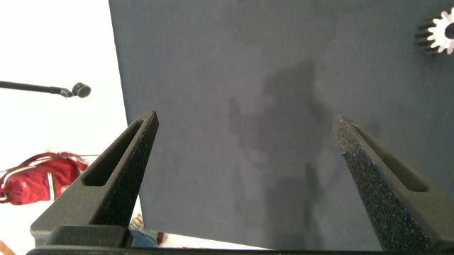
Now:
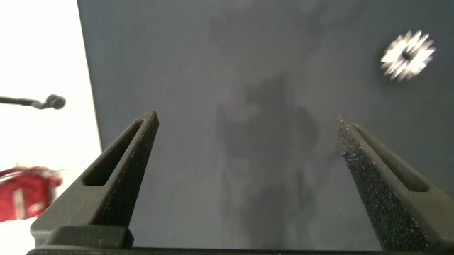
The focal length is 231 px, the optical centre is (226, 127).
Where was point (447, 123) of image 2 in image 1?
out of view
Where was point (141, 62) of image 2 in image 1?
[169, 45]
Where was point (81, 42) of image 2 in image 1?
[111, 25]
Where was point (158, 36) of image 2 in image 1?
[186, 18]
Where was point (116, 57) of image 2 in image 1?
[144, 40]
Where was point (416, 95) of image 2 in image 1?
out of view
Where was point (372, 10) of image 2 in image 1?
out of view
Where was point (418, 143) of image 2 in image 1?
out of view
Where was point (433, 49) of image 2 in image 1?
out of view
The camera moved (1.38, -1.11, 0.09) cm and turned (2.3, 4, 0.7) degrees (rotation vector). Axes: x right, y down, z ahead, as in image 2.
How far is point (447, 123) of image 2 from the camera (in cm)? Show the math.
In image 1: out of view, so can't triangulate
Depth ≈ 26.3 cm
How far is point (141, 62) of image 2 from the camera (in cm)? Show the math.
In image 1: (169, 45)
Lens distortion: small
With the camera's turn undone = (169, 45) rotated by (-2.3, -4, -0.7) degrees = (151, 55)
Disparity in x = 151 − 141 = 10 px
Pixels from centre = 151 − 226 = -75 px
Depth = (focal length × move right − pixels from centre × move ahead) ÷ disparity = (231 × 1.38 − (-75) × 0.09) ÷ 10 = (318.78 − (-6.75)) ÷ 10 = 325.53 ÷ 10 = 32.6 cm
